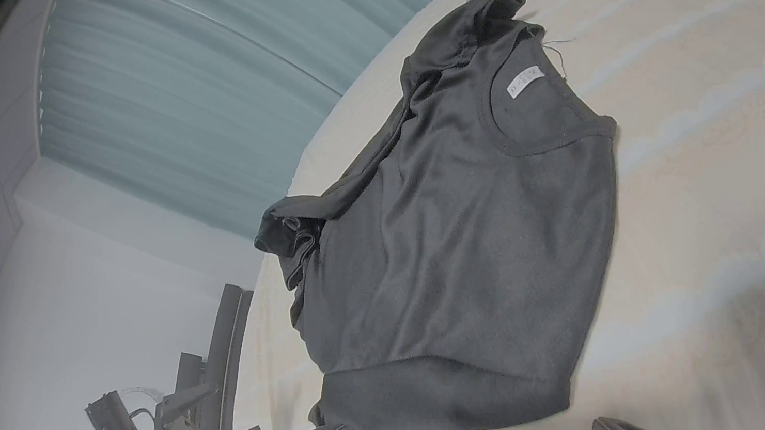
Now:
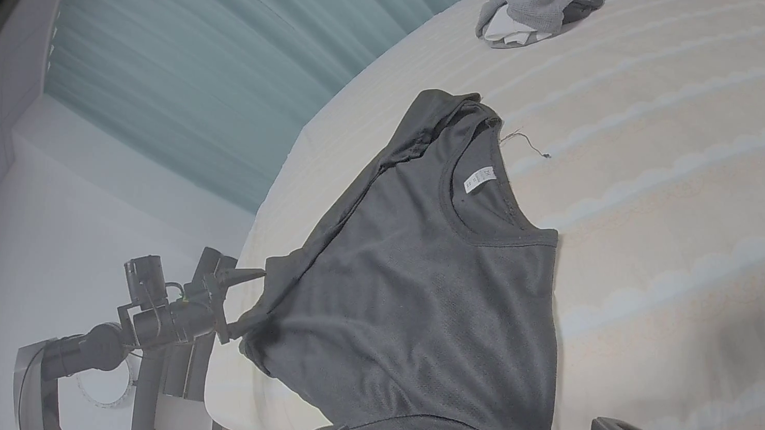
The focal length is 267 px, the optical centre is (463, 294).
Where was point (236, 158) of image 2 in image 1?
[242, 192]
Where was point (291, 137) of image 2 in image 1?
[292, 163]
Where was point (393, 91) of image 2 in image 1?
[387, 82]
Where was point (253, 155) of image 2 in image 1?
[258, 187]
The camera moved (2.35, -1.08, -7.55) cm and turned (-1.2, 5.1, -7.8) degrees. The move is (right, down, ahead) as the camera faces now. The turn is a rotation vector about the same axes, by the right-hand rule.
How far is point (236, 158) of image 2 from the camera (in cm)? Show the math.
Match in image 1: (242, 192)
Lens distortion: too large to triangulate
Estimated depth: about 152.2 cm
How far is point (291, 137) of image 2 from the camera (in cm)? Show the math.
Match in image 1: (292, 163)
Lens distortion: too large to triangulate
Estimated depth: about 149.5 cm
